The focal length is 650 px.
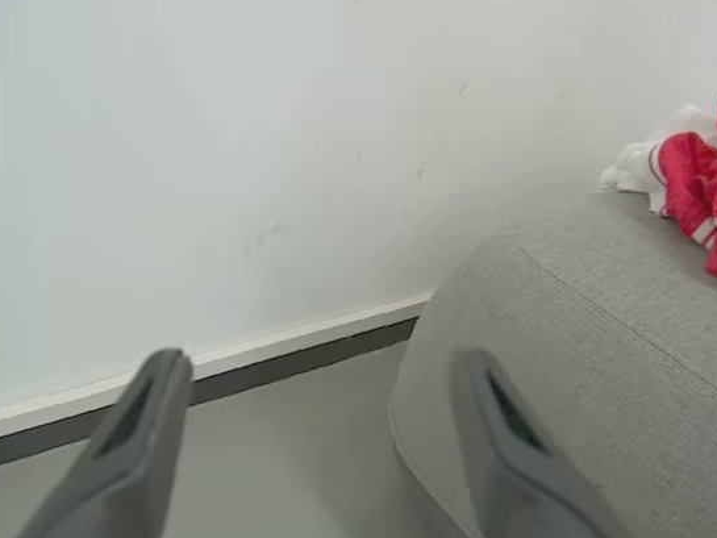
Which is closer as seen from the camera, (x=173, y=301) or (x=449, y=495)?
(x=449, y=495)

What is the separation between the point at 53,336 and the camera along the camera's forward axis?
560mm

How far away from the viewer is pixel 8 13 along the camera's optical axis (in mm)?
415

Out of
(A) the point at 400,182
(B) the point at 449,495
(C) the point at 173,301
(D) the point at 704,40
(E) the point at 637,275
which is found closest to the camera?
(E) the point at 637,275

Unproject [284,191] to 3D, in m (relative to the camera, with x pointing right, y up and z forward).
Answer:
(-0.073, 0.076, 0.635)

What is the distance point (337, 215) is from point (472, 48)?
0.22m

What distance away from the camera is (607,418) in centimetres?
41.0

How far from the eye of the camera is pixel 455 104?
28.14 inches

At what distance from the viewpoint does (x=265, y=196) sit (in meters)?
0.62

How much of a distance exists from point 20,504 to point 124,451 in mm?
590

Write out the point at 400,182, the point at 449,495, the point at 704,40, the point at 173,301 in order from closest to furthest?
the point at 449,495 → the point at 173,301 → the point at 400,182 → the point at 704,40

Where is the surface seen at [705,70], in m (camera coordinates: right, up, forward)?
(0.503, 0.288, 0.990)

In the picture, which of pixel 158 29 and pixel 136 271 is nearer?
pixel 158 29

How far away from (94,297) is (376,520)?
355 millimetres

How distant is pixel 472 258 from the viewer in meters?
0.52

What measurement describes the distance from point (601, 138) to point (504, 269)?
523mm

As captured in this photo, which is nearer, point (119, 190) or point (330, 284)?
point (119, 190)

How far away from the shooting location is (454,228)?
83.6 centimetres

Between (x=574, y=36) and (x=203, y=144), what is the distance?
464 millimetres

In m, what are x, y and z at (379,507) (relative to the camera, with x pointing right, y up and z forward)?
(0.022, -0.248, 0.656)

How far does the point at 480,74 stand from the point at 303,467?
0.46 m

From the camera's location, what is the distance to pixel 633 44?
845 mm

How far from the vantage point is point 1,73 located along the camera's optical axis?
0.43m
